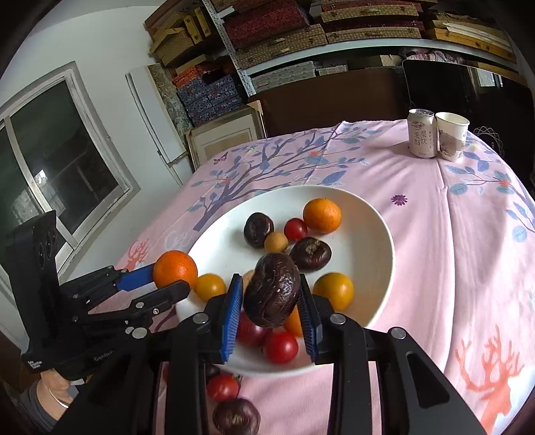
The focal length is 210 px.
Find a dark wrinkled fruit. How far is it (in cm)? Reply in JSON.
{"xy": [272, 292], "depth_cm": 9.6}
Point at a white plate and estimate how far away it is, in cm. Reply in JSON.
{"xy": [361, 245], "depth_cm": 21.5}
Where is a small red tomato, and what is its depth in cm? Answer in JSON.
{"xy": [281, 348], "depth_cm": 14.3}
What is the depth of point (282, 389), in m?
0.14
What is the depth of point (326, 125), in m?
1.04
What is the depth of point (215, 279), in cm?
22.5
